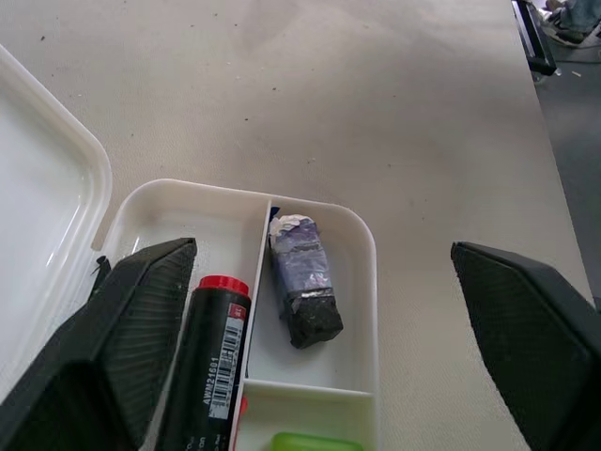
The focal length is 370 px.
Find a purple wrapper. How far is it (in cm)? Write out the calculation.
Location: (302, 282)
Edge pixels: (286, 215), (316, 342)
Span in pixels = sqrt((316 - 286)**2 + (342 - 215)**2) = 130 px
Physical span ~ 4.8 cm
Depth = focal length * physical span / span in pixels = 370 * 4.8 / 130 = 13.7 cm
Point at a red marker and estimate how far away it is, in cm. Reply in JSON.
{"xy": [210, 358], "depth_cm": 10.9}
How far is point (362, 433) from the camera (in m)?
0.117
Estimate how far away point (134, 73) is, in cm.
18.3
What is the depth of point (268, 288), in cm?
14.0
